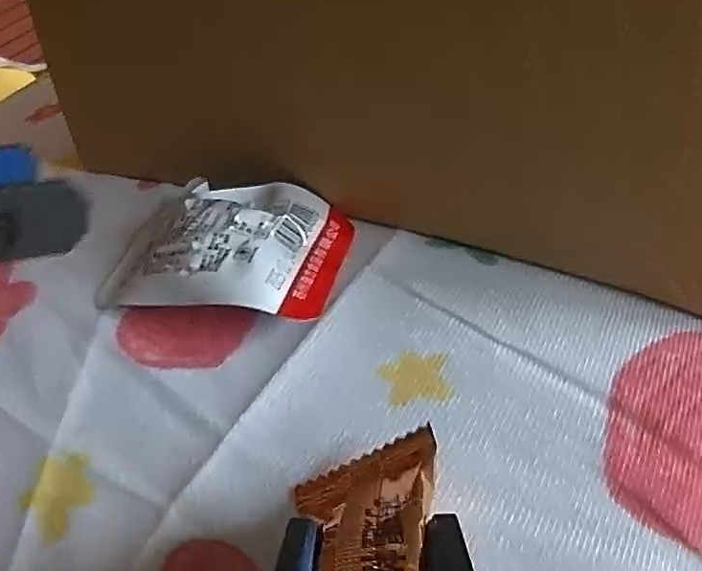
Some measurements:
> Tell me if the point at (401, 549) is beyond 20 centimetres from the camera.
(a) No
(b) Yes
a
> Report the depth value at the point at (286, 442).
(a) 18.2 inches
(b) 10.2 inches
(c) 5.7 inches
c
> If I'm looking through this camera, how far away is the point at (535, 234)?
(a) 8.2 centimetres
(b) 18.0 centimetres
b
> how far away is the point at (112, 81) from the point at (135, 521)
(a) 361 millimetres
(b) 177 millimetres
b
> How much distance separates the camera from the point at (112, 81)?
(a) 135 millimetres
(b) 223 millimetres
b
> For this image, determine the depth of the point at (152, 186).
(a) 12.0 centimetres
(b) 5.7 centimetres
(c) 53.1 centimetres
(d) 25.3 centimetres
d
